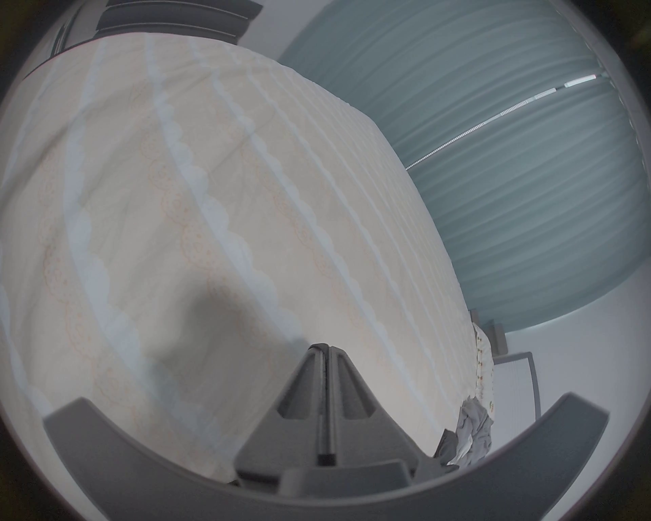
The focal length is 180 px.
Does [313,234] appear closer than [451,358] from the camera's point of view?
Yes

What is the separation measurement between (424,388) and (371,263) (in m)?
0.219

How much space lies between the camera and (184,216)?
0.275 ft

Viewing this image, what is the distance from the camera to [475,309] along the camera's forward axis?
4.007 ft

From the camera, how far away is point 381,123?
3.361 ft

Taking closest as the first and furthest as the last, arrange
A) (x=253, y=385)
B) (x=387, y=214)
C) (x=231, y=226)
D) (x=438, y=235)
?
1. (x=253, y=385)
2. (x=231, y=226)
3. (x=387, y=214)
4. (x=438, y=235)

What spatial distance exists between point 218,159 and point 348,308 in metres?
0.163

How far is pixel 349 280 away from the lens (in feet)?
0.553

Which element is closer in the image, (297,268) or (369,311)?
(297,268)

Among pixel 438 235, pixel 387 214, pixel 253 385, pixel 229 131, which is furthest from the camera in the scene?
pixel 438 235

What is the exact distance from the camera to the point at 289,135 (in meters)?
0.183

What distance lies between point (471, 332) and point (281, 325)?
1247 mm

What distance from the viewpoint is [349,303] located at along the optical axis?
0.518 ft

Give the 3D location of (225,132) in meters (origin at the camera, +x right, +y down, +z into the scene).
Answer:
(-0.087, -0.113, 0.120)

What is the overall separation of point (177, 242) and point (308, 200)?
118mm

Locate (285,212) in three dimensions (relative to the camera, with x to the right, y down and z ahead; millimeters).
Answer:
(-32, -40, 140)

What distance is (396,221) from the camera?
0.338 m

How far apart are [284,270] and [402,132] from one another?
136.4 centimetres

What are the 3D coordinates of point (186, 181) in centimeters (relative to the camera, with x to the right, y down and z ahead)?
(-8.8, -5.1, 8.8)

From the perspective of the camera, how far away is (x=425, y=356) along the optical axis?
24.4 cm

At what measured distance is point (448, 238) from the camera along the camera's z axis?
1127 mm

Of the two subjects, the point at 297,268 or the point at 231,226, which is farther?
the point at 297,268

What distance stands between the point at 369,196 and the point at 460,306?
2.544 feet
